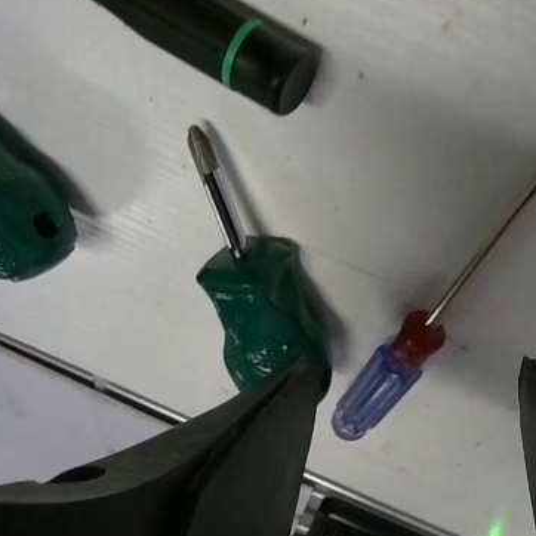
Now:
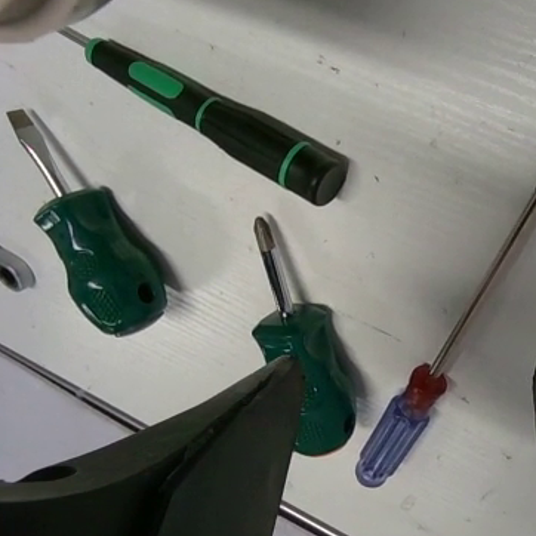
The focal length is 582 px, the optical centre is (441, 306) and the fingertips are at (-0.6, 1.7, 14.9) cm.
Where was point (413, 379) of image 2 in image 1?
[406, 329]
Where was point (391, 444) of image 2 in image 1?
[376, 399]
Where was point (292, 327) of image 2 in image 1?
[249, 273]
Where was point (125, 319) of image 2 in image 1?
[21, 261]
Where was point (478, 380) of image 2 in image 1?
[484, 328]
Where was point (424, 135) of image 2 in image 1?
[433, 14]
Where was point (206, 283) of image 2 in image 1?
[127, 208]
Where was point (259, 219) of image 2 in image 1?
[194, 129]
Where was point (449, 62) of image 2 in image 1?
out of view
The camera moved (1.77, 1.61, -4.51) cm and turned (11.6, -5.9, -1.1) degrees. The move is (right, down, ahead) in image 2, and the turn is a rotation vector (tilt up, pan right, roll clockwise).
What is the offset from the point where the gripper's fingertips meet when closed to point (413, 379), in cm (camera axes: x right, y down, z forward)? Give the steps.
Match in image 1: (406, 329)
Lens distortion: small
Corrected for the turn = (406, 329) rotated by (-11.6, 5.9, 1.1) degrees = (464, 450)
Parallax in y = 450 - 379 = 71 px
Pixels from centre = 450 - 306 = 144 px
Depth = (focal length * move down - pixels from centre * move ahead) / parallax = (582 * 1.61 - 144 * (-4.51)) / 71 = (937.02 - (-649.44)) / 71 = 1586.46 / 71 = 22.3 cm
Right of the camera = (x - centre x) * depth / focal length = (413 - 441) * 22.3 / 582 = -1.1 cm
Down from the camera = (y - centre y) * depth / focal length = (379 - 306) * 22.3 / 582 = 2.8 cm
From the fingertips = (right, down, depth) - fingertips = (-1.1, 2.8, 22.3) - (-0.6, 1.7, 14.9) = (-0.5, 1.1, 7.4) cm
Between the fingers? no
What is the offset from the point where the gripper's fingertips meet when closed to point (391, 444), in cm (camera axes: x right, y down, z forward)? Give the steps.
Match in image 1: (376, 399)
Lens distortion: small
Corrected for the turn = (376, 399) rotated by (-11.6, 5.9, 1.1) degrees = (431, 524)
Parallax in y = 524 - 444 = 80 px
Pixels from centre = 524 - 306 = 218 px
Depth = (focal length * move down - pixels from centre * move ahead) / parallax = (582 * 1.61 - 218 * (-4.51)) / 80 = (937.02 - (-983.18)) / 80 = 1920.2 / 80 = 24.0 cm
Right of the camera = (x - centre x) * depth / focal length = (391 - 441) * 24.0 / 582 = -2.1 cm
Down from the camera = (y - centre y) * depth / focal length = (444 - 306) * 24.0 / 582 = 5.7 cm
From the fingertips = (right, down, depth) - fingertips = (-2.1, 5.7, 24.0) - (-0.6, 1.7, 14.9) = (-1.5, 4.0, 9.1) cm
Between the fingers? no
